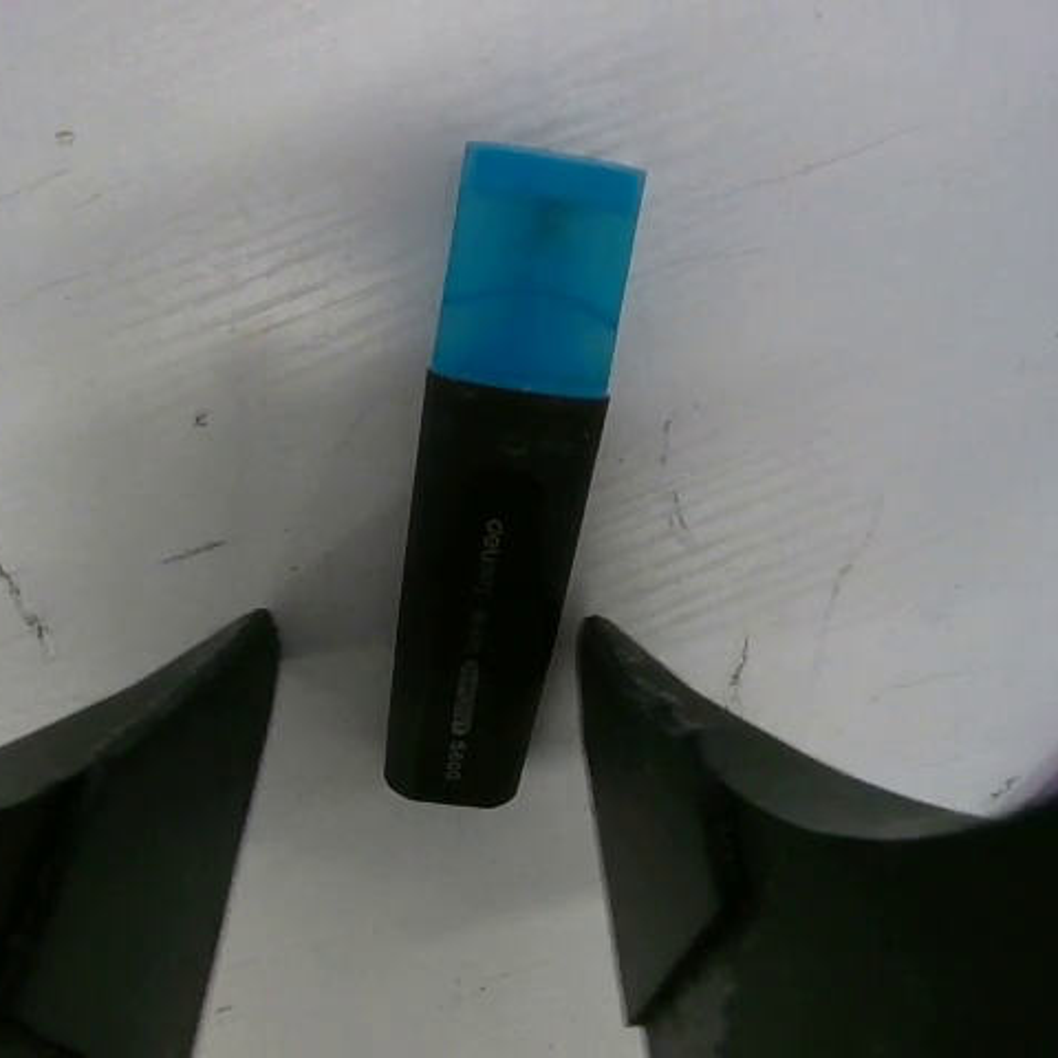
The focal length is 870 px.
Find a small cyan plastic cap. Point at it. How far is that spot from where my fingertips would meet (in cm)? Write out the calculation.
Where the fingertips would meet: at (424, 638), depth ~ 14.9 cm
Small cyan plastic cap: at (545, 221), depth ~ 11.9 cm
Ahead = object depth - fingertip depth = 11.9 - 14.9 = -3.0 cm
Right of the fingertips ~ 1.8 cm
Down from the fingertips ~ -6.1 cm
Distance = sqrt(ahead**2 + right**2 + down**2) = sqrt((-3.0)**2 + 1.8**2 + (-6.1)**2) = 7.0 cm
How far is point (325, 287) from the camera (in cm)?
13.5
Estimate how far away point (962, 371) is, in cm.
14.2
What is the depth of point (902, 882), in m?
0.046
